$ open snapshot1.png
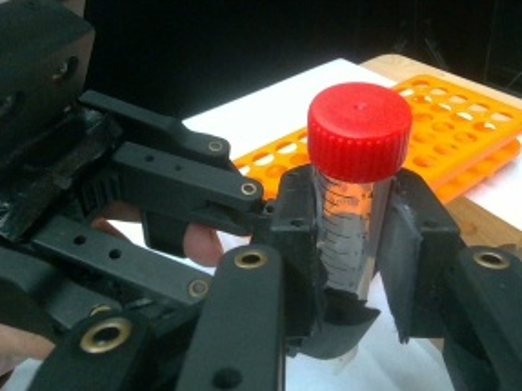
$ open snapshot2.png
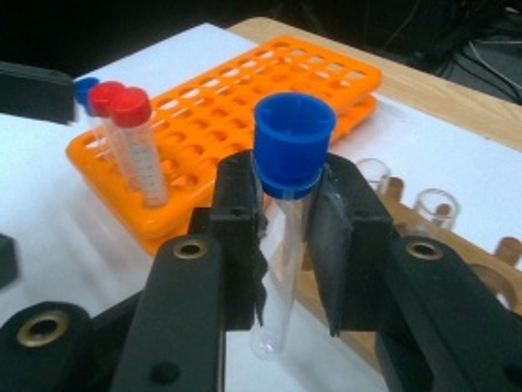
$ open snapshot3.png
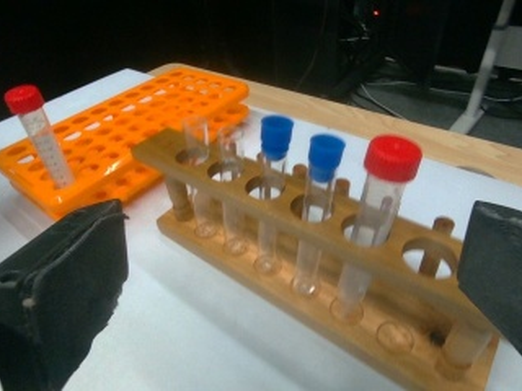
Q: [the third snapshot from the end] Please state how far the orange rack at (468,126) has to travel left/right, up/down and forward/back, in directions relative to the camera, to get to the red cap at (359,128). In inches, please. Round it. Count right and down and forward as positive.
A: [-5, 1, -10]
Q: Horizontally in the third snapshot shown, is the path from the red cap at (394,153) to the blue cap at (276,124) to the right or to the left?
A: left
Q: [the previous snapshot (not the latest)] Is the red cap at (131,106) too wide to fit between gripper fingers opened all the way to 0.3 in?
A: yep
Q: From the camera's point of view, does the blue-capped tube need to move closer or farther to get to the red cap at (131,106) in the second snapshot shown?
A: farther
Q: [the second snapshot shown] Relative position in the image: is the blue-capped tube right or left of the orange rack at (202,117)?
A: right
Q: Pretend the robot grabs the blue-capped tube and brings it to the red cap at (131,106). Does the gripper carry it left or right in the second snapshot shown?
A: left
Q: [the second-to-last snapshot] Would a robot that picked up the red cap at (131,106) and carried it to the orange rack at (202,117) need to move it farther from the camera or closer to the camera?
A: farther
